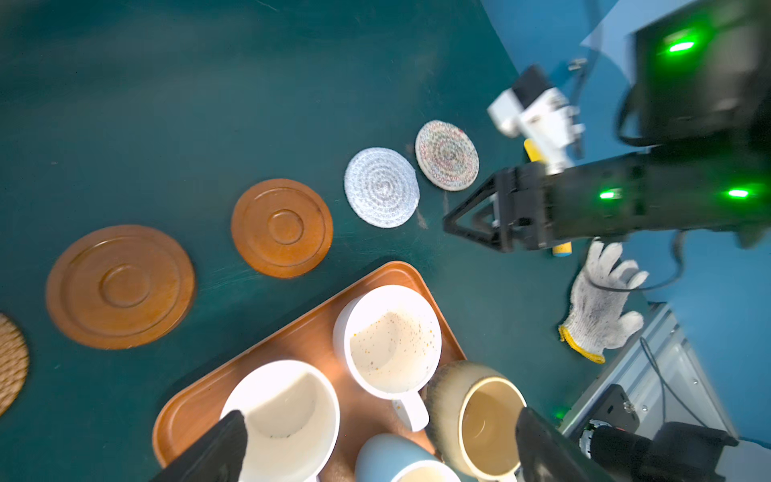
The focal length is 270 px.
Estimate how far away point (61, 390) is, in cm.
22.9
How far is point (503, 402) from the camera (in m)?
0.285
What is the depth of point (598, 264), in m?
0.463
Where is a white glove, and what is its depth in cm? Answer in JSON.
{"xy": [595, 328], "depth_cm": 42.9}
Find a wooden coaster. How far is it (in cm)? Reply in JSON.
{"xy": [121, 278], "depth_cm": 25.0}
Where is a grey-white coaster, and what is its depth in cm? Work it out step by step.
Location: (381, 181)
Edge pixels: (373, 147), (389, 227)
Size in pixels = √((389 − 373)² + (227 − 147)²) = 82 px
Actual size ≈ 10.4 cm
Depth = focal length × actual size ÷ size in pixels = 270 × 10.4 ÷ 82 = 34.2 cm
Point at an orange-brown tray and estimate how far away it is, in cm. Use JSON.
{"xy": [188, 415], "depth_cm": 25.1}
